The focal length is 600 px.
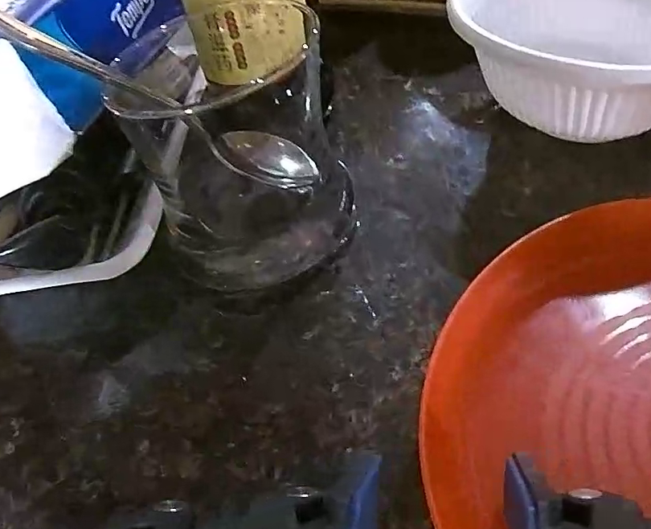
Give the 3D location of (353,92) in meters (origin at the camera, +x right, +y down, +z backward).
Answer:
(0.012, -0.091, -0.309)

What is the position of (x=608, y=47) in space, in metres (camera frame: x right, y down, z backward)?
(0.139, -0.116, -0.271)

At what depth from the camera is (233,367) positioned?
207 mm

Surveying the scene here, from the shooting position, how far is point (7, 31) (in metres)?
0.174

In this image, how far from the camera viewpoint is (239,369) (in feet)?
0.677

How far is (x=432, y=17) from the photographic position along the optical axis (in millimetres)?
355

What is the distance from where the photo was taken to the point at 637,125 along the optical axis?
8.84 inches

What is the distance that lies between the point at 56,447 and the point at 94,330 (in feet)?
0.169

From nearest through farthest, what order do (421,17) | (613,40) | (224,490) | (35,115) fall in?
(224,490) < (35,115) < (613,40) < (421,17)

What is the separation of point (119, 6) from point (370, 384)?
208 millimetres

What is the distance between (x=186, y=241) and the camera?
0.230 meters

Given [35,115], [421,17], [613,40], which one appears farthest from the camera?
[421,17]

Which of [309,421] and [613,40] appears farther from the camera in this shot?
[613,40]

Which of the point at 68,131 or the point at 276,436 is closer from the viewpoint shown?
the point at 276,436

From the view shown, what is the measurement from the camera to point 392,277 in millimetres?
220

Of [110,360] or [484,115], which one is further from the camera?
[484,115]

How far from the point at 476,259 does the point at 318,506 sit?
0.141 m

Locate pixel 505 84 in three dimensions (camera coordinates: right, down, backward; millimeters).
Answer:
(72, -76, -233)

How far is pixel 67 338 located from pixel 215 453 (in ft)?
0.304

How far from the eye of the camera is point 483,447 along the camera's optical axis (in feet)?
0.520

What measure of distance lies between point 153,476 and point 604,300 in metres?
0.161

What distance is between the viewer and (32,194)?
9.18 inches

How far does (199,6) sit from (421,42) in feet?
0.493
